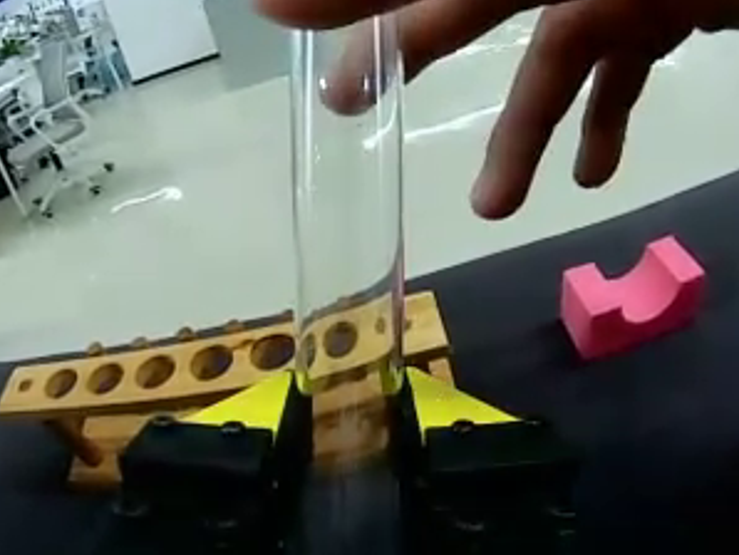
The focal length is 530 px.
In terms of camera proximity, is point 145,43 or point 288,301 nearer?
point 288,301

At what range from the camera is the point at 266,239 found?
1.997 metres

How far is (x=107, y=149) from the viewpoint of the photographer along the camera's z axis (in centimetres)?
329.1

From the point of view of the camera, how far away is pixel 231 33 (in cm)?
333.3

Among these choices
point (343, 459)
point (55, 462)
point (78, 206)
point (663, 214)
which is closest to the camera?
point (343, 459)

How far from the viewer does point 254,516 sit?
7.1 cm

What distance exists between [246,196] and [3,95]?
201.0 cm

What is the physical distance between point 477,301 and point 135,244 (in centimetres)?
214.3

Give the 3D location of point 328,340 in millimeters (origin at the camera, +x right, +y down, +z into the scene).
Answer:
(-7, 12, 95)

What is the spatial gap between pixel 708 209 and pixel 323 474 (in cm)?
38.1

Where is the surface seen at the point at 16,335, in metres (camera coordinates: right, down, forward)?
(-1.426, 0.302, 1.787)

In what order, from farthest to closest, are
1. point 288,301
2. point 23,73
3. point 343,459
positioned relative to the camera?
point 23,73
point 288,301
point 343,459

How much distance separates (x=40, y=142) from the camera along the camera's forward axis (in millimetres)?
2524

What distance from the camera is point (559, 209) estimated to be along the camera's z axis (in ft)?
5.710

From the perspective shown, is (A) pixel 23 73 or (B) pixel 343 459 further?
(A) pixel 23 73

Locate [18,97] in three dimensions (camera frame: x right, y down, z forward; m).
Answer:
(-2.365, -1.098, 2.785)

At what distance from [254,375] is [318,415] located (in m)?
0.131

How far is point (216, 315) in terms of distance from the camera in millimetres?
1692

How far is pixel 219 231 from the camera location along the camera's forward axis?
2.110m

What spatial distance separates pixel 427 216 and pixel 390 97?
1.828m

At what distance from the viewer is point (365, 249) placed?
0.089m

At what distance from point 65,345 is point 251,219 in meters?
0.924

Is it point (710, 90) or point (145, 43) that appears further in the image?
point (145, 43)
